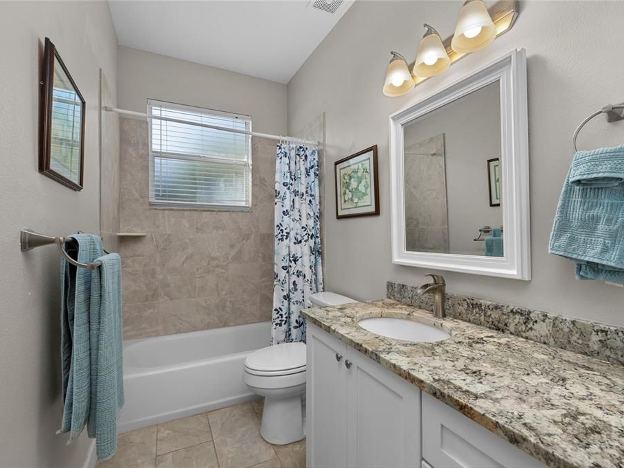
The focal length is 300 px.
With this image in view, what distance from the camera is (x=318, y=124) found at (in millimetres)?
2419

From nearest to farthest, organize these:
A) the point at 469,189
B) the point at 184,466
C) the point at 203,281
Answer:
the point at 469,189 → the point at 184,466 → the point at 203,281

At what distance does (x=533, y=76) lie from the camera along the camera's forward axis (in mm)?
1023

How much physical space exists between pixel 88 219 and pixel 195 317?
4.38ft

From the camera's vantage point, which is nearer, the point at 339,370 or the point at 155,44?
the point at 339,370

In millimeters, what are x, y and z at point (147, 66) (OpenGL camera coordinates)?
(-1395, 1425, -2500)

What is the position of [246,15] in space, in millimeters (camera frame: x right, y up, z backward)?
(-459, 1533, -2071)

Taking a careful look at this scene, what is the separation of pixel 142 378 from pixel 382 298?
1.59 metres

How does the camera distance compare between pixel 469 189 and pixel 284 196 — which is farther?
pixel 284 196

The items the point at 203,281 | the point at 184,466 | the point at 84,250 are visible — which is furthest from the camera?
the point at 203,281

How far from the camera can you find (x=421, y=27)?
145 centimetres

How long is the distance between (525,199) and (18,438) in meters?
1.66

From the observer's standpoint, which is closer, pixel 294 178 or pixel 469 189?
pixel 469 189

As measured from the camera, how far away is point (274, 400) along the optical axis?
1769 mm

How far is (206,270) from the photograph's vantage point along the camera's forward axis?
2.63 m

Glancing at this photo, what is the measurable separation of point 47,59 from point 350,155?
1.54 metres

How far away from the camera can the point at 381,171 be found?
5.75 feet

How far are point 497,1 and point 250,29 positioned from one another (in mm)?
1735

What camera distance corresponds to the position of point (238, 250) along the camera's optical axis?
9.02ft

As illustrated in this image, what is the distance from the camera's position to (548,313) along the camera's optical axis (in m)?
0.96

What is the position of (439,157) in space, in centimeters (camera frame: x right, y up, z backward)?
(59, 36, -138)

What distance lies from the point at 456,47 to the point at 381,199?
0.80 m

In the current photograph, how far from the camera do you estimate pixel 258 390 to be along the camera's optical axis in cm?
171
